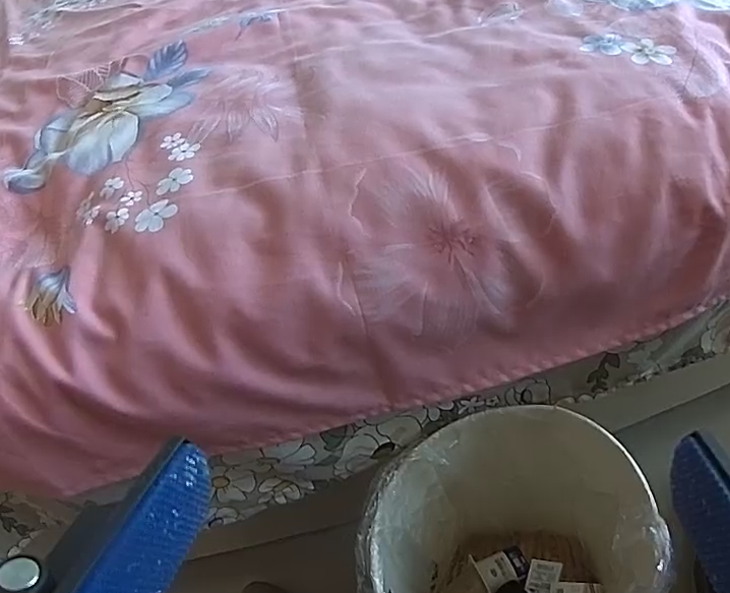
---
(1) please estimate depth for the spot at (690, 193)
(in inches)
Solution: 15.6
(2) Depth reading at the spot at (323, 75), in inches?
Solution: 20.5
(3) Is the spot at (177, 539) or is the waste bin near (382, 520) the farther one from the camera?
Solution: waste bin near (382, 520)
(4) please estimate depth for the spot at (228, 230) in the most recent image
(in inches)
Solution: 16.0
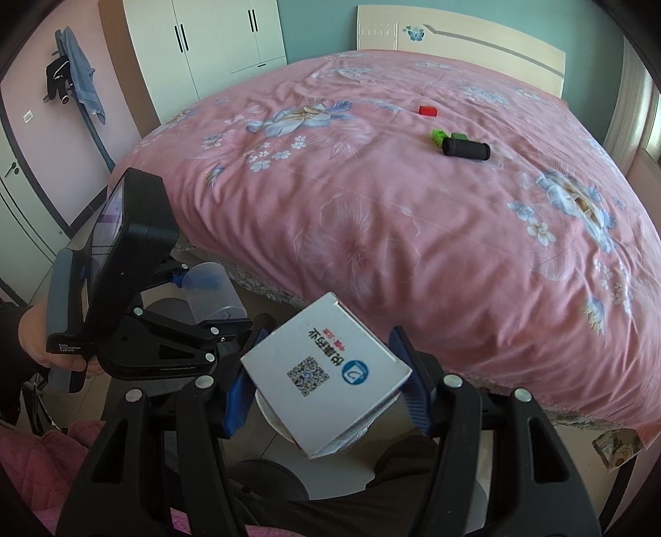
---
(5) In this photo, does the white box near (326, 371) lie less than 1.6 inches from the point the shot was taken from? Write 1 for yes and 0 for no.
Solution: 0
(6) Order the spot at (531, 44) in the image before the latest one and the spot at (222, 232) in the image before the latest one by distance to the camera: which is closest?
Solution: spot at (222, 232) in the image before the latest one
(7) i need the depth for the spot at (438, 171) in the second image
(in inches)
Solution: 12.6
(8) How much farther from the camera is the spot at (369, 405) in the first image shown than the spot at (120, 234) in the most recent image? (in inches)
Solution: 14.2
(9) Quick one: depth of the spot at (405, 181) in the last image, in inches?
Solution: 12.0
